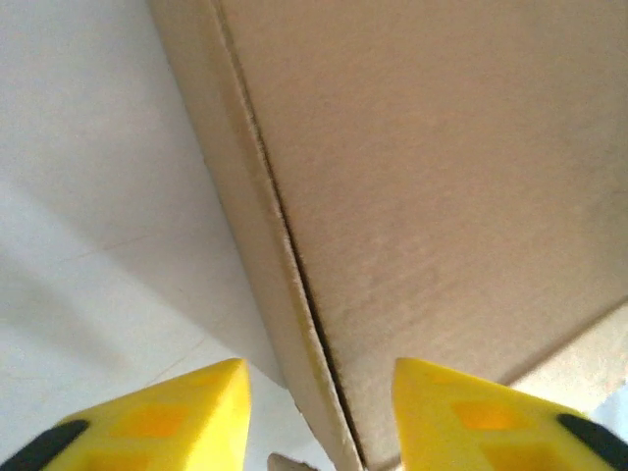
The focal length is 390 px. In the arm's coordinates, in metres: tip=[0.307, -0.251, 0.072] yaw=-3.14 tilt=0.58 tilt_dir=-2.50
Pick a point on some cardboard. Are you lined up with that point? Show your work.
Cardboard: pixel (469, 242)
Spot straight below the gripper: (259, 322)
Gap right in the image ≈ 0.053 m
Gap up in the image ≈ 0.029 m
Image right, in the arm's axes = (cos(yaw), sin(yaw)) = (cos(-3.14), sin(-3.14)) = (-1.000, -0.002)
Image up, in the arm's axes = (-sin(yaw), cos(yaw)) = (0.002, -1.000)
Move = gap right × image right + gap up × image up = 0.053 × (-1.000, -0.002) + 0.029 × (0.002, -1.000) = (-0.053, -0.029) m
New position = tip + move = (0.307, -0.251) + (-0.053, -0.029) = (0.254, -0.280) m
Length of the move = √((-0.053)² + (-0.029)²) = 0.060 m
Lined up (within 0.02 m)? 0.060 ≥ 0.02, so no
